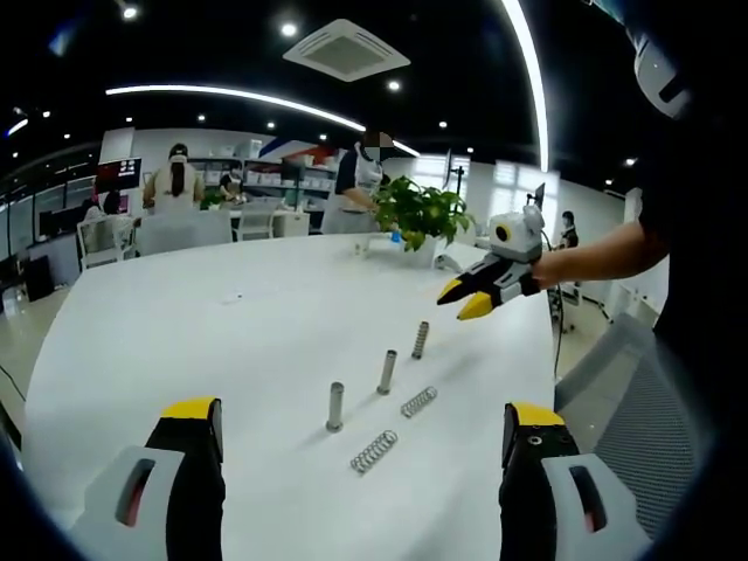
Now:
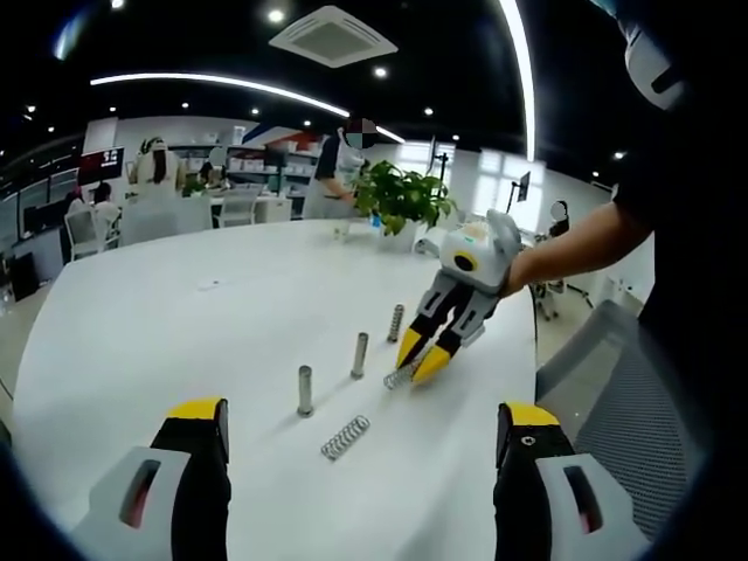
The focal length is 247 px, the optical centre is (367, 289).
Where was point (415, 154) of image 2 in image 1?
[431, 168]
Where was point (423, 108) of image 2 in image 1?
[437, 121]
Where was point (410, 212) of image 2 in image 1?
[430, 227]
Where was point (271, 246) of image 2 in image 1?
[292, 260]
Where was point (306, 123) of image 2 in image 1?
[322, 137]
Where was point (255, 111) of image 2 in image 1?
[271, 125]
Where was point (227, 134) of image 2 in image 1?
[243, 148]
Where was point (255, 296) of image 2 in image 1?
[279, 311]
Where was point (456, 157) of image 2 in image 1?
[471, 170]
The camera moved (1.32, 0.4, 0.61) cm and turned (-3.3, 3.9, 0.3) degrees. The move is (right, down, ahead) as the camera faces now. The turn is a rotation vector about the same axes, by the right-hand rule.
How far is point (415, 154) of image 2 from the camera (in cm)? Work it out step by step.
Match in image 1: (431, 168)
Lens distortion: too large to triangulate
Depth ≈ 479.0 cm
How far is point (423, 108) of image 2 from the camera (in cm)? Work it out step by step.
Match in image 1: (437, 121)
Lens distortion: too large to triangulate
Depth ≈ 351.3 cm
